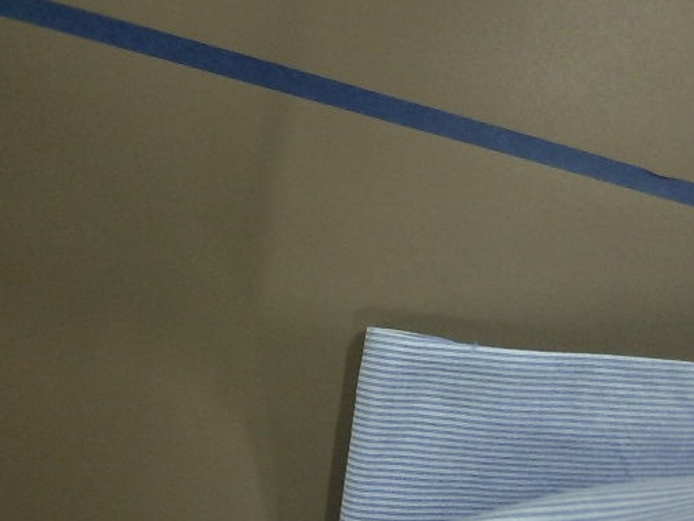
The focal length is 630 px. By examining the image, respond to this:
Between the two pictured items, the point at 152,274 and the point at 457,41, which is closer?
the point at 152,274

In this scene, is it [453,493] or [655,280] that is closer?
[453,493]

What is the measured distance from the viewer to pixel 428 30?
0.816 feet

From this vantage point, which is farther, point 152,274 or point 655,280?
point 655,280

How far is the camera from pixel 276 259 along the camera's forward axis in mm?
236

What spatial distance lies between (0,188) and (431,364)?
0.165m

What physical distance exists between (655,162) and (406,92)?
108 millimetres

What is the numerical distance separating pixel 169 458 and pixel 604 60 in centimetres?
23.0

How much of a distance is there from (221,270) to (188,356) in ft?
0.109

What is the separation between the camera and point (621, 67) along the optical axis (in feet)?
0.853

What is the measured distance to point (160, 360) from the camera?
0.228m

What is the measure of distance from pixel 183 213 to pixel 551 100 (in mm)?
151

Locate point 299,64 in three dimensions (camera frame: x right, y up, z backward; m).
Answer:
(-0.018, 0.074, -0.240)

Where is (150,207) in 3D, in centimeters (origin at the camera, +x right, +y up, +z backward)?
(-7.1, 1.9, -23.0)

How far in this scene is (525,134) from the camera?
0.253m

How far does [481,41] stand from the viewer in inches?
9.92

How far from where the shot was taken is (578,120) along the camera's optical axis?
256mm

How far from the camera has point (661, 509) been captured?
0.211 meters

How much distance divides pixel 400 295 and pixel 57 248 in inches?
4.89

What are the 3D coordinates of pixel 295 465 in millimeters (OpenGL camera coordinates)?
(-19, -76, -234)

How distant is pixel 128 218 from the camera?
0.229 metres
